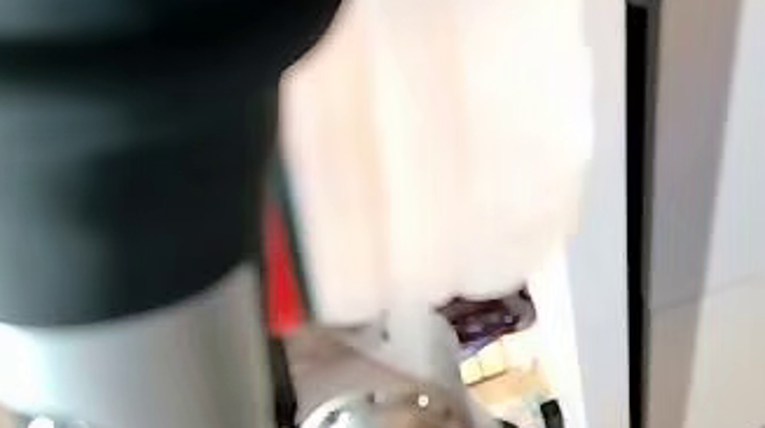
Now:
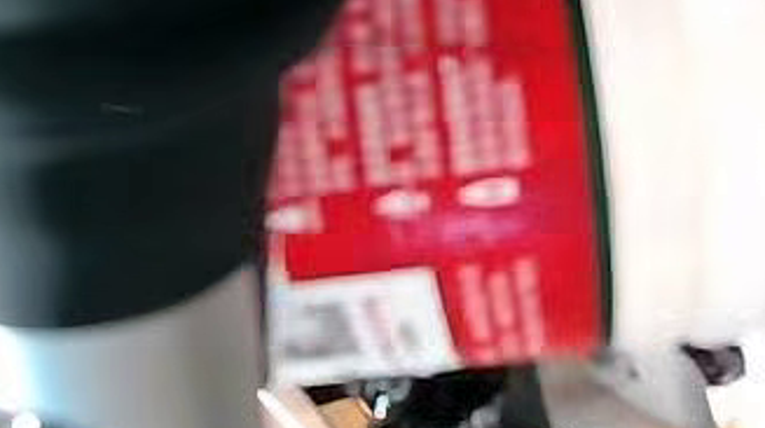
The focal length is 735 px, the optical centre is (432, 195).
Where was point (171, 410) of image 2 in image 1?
on the gripper
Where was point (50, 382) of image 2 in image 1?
on the gripper
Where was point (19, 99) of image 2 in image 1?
on the gripper
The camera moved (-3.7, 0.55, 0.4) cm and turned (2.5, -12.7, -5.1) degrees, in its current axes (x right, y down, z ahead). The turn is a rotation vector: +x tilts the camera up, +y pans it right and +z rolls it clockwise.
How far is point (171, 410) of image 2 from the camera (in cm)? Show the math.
In image 1: it moves with the camera, so can't triangulate
Depth by eye ≈ 7.4 cm
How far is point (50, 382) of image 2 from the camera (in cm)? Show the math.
In image 1: it moves with the camera, so can't triangulate
Depth by eye ≈ 6.9 cm
